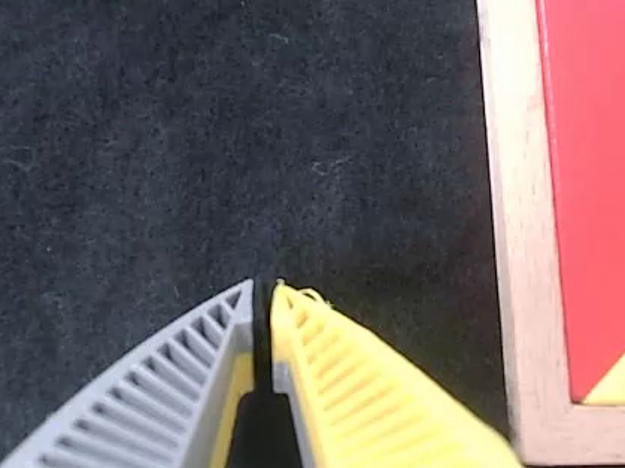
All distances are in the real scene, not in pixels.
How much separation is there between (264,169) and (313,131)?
0.042 feet

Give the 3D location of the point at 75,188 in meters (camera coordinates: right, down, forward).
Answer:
(-0.049, -0.009, 0.139)

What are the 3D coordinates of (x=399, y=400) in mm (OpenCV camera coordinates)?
(12, 23, 95)

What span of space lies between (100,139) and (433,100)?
6.9 cm

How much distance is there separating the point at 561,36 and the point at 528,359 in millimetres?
63

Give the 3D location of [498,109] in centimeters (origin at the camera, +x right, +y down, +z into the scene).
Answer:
(3.7, -2.5, 13.4)

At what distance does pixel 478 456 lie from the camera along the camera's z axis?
0.085 m

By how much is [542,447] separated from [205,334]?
0.214ft

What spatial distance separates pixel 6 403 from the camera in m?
0.137

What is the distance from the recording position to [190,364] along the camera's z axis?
0.105 meters

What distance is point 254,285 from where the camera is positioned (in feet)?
0.447

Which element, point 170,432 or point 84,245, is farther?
point 84,245

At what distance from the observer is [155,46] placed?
140 millimetres

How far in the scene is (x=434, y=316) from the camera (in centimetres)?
13.5

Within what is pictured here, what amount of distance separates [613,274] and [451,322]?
0.031 m

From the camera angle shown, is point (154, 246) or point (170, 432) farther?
point (154, 246)

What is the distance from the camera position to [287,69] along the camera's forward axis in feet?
0.457

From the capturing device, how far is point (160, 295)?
0.450ft

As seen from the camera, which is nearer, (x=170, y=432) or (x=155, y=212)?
(x=170, y=432)

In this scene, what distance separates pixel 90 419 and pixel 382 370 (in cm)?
4.1

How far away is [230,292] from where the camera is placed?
0.122m
